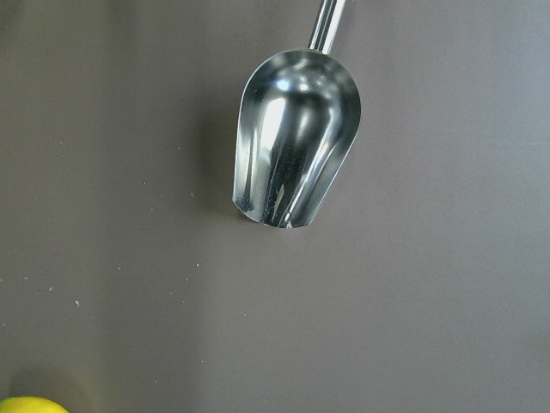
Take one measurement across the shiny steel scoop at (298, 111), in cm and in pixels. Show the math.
Physical span ≈ 9.4 cm
Edge pixels: (241, 106), (359, 118)
Apparent span = √((359 - 241)² + (118 - 106)²) = 119 px
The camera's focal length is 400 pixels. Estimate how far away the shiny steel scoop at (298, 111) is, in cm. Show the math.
Depth = focal length × physical span / apparent span = 400 × 9.4 / 119 = 31.6 cm
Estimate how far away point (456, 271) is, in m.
0.352
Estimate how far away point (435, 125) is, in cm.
35.1
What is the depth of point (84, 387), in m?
0.353
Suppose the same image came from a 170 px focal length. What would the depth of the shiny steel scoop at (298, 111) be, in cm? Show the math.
Depth = focal length × physical span / apparent span = 170 × 9.4 / 119 = 13.4 cm
